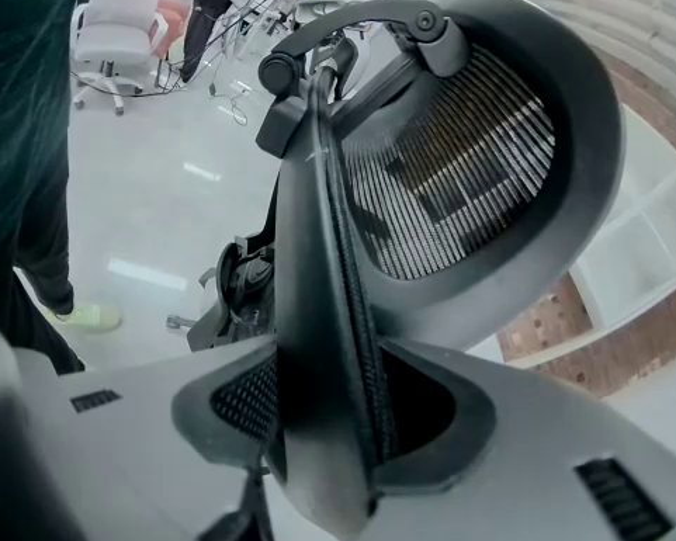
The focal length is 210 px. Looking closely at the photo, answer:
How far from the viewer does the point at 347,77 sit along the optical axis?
0.216 metres

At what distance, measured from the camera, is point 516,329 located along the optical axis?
853mm

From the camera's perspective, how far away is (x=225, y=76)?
1529mm

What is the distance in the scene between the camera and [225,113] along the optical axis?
1.369 meters

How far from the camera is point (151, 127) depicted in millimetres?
903

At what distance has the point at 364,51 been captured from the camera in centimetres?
19.1

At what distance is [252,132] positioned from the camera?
4.861 ft

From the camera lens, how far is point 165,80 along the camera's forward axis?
99.1 centimetres
